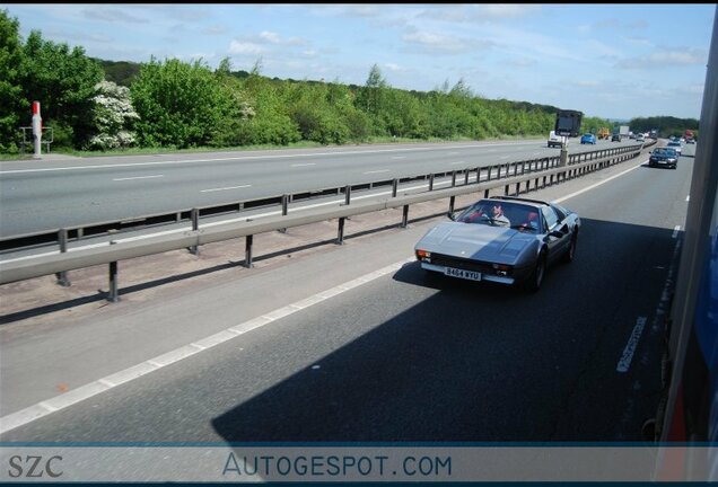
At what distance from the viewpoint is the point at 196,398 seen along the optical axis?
531 cm

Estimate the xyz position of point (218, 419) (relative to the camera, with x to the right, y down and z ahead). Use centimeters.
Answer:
(-111, 139, 497)

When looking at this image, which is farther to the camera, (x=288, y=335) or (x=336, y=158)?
(x=336, y=158)

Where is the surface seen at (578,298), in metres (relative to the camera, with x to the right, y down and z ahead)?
(3.26, 0.81, 9.37)

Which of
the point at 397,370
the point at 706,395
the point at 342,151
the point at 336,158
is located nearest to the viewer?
the point at 706,395

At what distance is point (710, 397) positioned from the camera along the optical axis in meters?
2.45

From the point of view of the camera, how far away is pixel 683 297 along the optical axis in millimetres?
4742

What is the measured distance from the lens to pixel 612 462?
4.76m

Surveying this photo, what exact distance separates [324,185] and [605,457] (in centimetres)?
1762

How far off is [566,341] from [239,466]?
4.50 metres

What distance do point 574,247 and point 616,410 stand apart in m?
6.79

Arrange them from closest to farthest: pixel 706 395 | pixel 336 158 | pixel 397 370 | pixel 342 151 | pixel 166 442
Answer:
pixel 706 395
pixel 166 442
pixel 397 370
pixel 336 158
pixel 342 151

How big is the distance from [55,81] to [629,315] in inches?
1126

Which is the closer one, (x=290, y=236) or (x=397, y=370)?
(x=397, y=370)

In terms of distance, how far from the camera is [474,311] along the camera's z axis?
8.34 meters

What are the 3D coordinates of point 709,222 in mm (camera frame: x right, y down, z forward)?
(2008, -120, 3609)

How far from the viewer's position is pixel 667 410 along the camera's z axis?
3.55 meters

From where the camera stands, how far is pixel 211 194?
17.7 m

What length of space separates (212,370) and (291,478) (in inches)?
75.3

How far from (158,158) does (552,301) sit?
23.3 meters

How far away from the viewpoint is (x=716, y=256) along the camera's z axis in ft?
9.54

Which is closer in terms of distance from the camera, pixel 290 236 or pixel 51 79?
pixel 290 236

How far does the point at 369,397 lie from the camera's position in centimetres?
552
